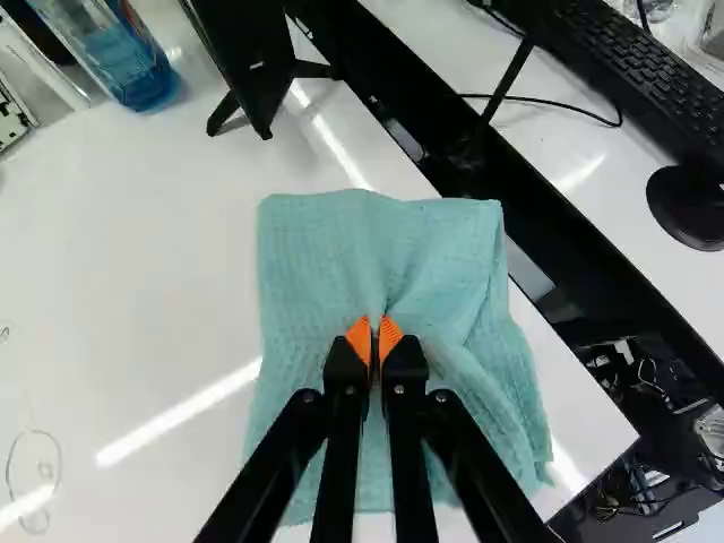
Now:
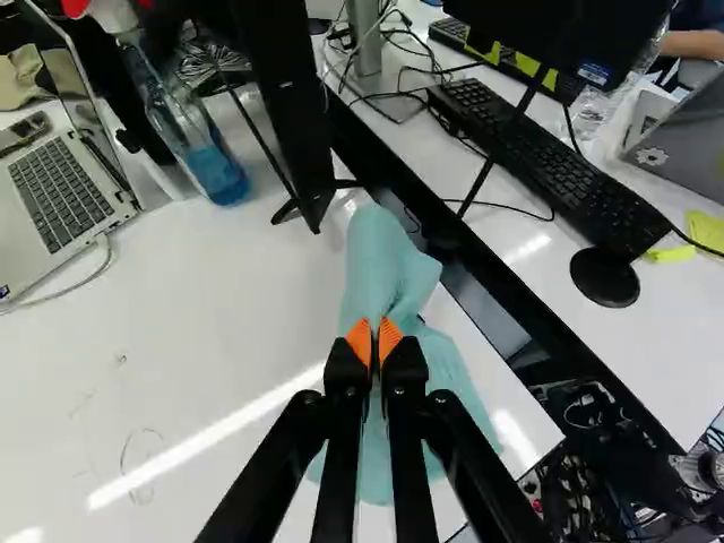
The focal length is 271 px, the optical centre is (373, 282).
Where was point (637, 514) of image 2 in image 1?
[646, 476]
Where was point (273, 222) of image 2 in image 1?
[209, 131]
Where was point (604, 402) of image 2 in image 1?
[621, 363]
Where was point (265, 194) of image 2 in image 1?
[199, 93]
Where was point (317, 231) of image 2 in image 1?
[267, 135]
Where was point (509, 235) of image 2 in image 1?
[559, 147]
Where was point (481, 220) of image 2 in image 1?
[517, 123]
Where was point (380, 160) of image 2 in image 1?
[370, 45]
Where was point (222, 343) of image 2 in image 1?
[135, 308]
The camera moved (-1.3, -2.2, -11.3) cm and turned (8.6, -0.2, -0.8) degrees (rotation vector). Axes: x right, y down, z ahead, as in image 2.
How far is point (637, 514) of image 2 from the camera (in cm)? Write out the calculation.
Match in image 1: (646, 476)
Lens distortion: too large to triangulate
Estimated depth ≈ 70.8 cm
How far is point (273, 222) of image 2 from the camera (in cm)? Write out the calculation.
Match in image 1: (209, 131)
Lens distortion: small
Without the rotation = (209, 131) rotated by (-8.6, 0.2, 0.8) degrees = (223, 179)
Shift in x = 223 - 273 = -50 px
Pixels from centre = 223 - 373 = -150 px
Depth = (focal length · move right - pixels from centre · move ahead) / shift = (271 · (-1.3) - (-150) · (-11.3)) / (-50) = (-352.3 - 1695) / (-50) = -2047.3 / (-50) = 40.9 cm
